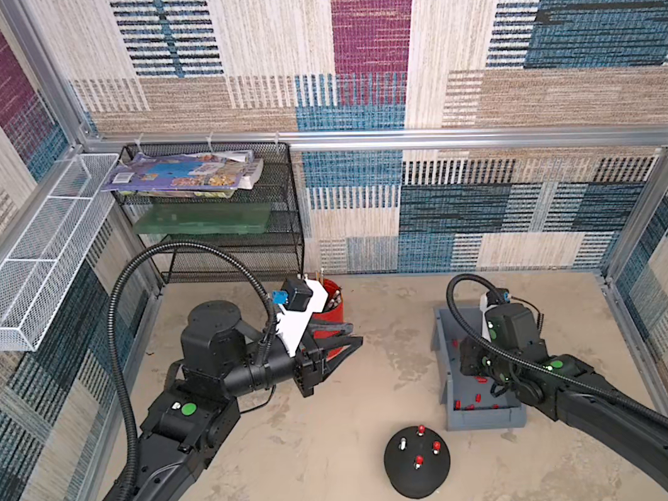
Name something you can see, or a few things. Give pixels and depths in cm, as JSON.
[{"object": "black dome screw fixture", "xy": [418, 459], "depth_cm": 79.1}, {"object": "colourful book on shelf", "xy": [210, 174], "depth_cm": 83.6}, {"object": "black wire shelf rack", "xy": [243, 237], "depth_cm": 117.7}, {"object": "white wire mesh basket", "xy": [13, 308], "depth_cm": 71.8}]
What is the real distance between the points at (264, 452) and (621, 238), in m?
0.98
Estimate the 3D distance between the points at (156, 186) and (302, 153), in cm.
32.3
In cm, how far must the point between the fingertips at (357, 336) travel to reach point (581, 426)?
30.5
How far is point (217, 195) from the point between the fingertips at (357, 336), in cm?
36.4
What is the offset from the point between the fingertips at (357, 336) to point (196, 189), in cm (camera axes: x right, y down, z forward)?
-27.4, -24.3, 14.7
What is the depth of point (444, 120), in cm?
95.0
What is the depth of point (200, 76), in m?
0.86
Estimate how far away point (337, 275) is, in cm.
126.5
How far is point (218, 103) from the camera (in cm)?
90.7
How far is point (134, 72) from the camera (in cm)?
85.4
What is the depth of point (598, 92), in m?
0.91
